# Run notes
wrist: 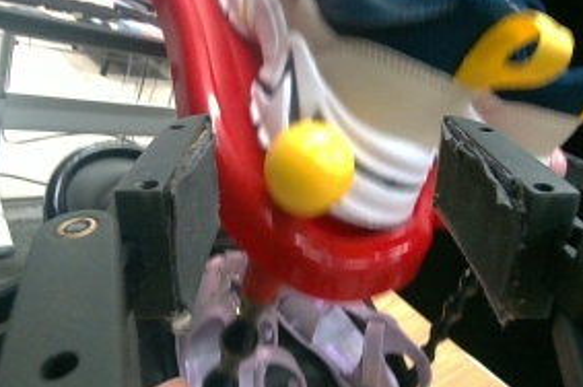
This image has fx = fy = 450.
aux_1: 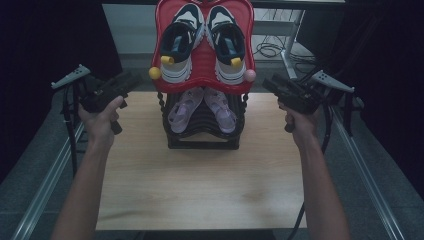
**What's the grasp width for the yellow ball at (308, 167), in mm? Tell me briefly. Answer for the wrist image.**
Something like 33 mm.

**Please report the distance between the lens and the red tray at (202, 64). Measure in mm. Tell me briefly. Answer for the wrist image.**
193 mm or so.

